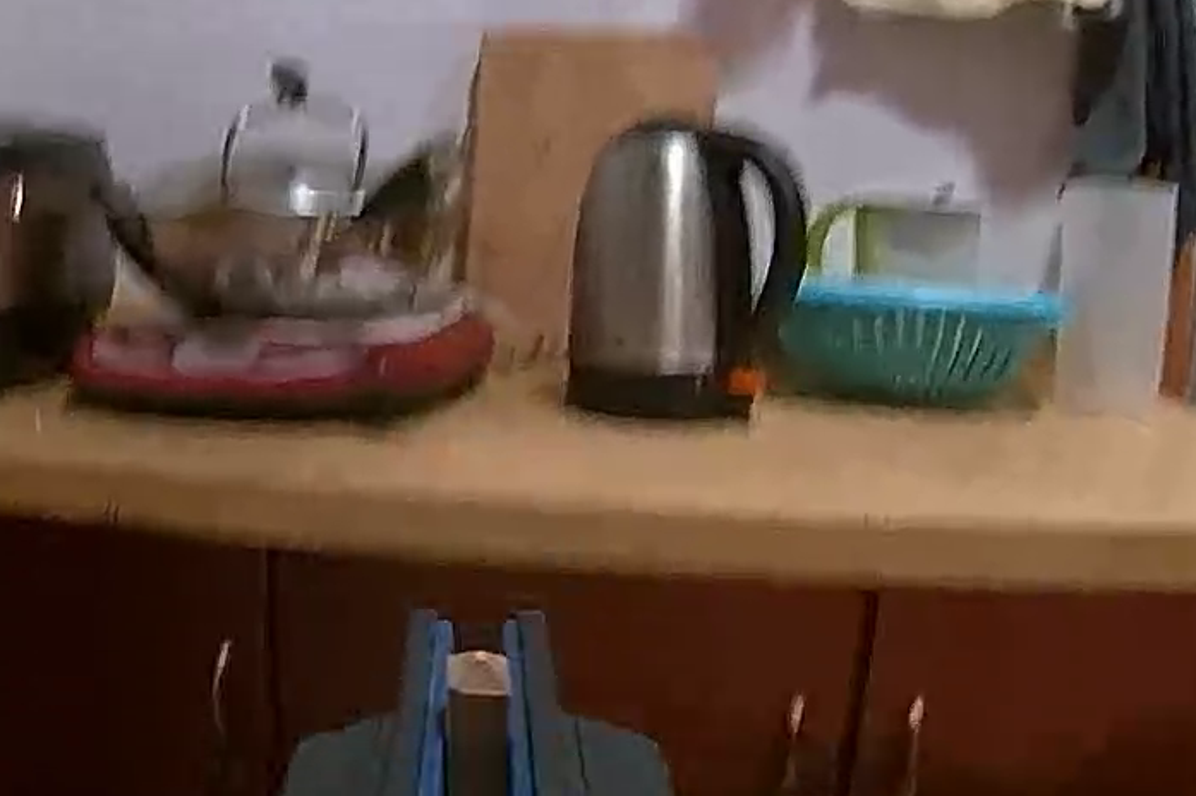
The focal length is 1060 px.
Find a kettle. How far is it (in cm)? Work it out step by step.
Location: (673, 319)
Endpoints: (674, 417), (700, 126)
Span in the image = √((700 − 674)² + (417 − 126)²) = 292 px
Actual span ≈ 21.7 cm
Distance from the camera = focal length × actual span ÷ span in the image = 1060 × 21.7 ÷ 292 = 78.8 cm
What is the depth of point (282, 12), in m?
1.16
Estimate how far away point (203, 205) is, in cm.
79.0
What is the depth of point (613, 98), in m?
1.07
